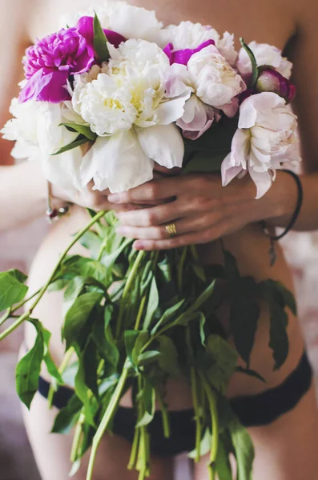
The segment joining point (231, 20) and the white peony flower located at (128, 91) has a length of 0.249 metres.
As far as I can tell, the black underwear located at (185, 420) is 0.918 metres from the camera.
From where the picture was taken, the pink peony flower located at (60, 61) is about 0.683 metres away.
Looking through the camera, point (231, 20) is about 0.865 metres away.
In this image, the depth of the white peony flower located at (128, 91) is roughly 0.679 metres.
From where the picture was taken, point (241, 214) is about 0.844 metres away.
Point (65, 106) appears at a camera distance of 0.696 metres.
Measured from the camera, point (251, 210) is 0.850 metres away.
